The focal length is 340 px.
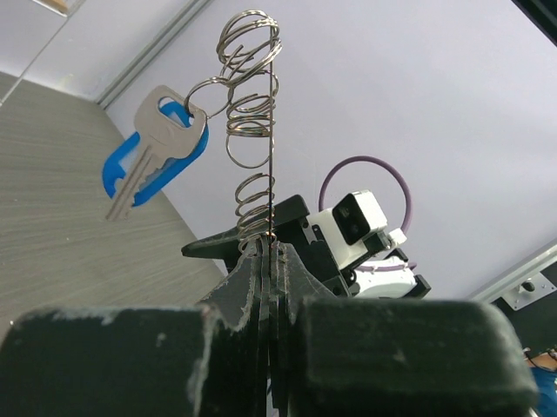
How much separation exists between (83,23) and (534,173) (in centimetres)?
104.7

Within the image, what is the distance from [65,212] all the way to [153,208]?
0.252 m

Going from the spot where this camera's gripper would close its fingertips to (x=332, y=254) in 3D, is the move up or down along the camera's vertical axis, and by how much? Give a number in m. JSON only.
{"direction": "down", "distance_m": 0.025}

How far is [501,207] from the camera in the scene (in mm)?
766

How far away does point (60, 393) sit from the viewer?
0.029 meters

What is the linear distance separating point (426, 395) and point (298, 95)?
34.67 inches

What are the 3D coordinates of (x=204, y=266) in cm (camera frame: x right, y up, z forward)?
(-18.3, -13.6, 83.0)

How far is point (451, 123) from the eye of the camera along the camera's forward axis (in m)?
0.781

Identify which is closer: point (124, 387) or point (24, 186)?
point (124, 387)

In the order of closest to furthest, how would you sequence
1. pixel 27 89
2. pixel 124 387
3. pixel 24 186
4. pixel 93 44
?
1. pixel 124 387
2. pixel 24 186
3. pixel 27 89
4. pixel 93 44

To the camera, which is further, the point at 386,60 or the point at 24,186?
the point at 386,60

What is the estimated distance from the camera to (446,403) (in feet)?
0.096

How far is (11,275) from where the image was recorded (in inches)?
16.73

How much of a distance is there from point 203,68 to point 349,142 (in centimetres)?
43.7

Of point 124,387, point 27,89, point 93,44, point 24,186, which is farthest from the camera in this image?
point 93,44

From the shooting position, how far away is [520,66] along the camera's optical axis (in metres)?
0.746

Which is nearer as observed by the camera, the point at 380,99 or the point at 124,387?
the point at 124,387

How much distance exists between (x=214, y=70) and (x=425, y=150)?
22.49 inches

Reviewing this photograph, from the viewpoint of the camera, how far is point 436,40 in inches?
30.74

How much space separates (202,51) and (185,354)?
99.6 centimetres

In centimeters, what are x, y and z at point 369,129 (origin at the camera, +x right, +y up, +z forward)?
(21.7, 19.6, 82.1)

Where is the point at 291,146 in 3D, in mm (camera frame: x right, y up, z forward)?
(32, 162, 864)

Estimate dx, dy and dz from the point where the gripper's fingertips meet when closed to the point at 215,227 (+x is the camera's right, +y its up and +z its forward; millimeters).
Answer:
(-168, -27, 766)

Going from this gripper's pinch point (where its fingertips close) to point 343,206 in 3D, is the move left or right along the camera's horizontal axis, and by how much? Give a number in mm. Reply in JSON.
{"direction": "right", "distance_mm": 64}

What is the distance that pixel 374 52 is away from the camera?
81.1 centimetres

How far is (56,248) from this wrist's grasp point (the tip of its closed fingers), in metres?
0.490

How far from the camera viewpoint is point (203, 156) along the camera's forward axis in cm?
91.6
